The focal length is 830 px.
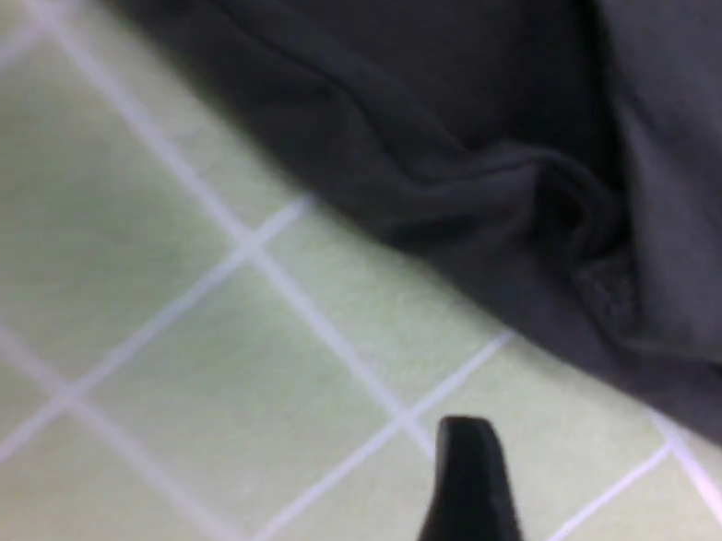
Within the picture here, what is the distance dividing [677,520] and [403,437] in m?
0.075

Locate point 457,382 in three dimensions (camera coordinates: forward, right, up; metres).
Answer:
(0.170, 0.020, -0.023)

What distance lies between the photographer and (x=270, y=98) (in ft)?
0.468

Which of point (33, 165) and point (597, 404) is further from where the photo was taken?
point (597, 404)

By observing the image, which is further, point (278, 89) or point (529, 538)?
point (529, 538)

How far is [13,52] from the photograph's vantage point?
0.131 m

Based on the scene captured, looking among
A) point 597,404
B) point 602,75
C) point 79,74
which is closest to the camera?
point 79,74

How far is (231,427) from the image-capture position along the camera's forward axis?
0.523 ft

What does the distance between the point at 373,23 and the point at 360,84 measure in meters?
0.011

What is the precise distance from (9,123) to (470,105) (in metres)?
0.079

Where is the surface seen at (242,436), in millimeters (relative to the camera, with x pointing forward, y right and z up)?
(160, -23, -32)

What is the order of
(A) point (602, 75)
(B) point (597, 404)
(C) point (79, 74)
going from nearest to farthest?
(C) point (79, 74) < (A) point (602, 75) < (B) point (597, 404)

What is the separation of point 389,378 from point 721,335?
0.219 feet

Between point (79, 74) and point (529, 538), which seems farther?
point (529, 538)

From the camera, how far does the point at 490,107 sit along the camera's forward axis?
153 millimetres

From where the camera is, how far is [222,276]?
15.0cm

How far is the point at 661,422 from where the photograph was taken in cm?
18.7

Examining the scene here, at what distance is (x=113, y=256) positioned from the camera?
0.144 metres

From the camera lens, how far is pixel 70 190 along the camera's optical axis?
0.456 feet

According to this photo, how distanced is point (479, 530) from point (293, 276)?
0.248 ft

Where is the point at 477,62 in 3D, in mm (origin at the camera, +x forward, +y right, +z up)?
(150, 21, 37)

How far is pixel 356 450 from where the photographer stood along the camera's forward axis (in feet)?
0.553

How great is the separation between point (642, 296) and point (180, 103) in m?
0.094
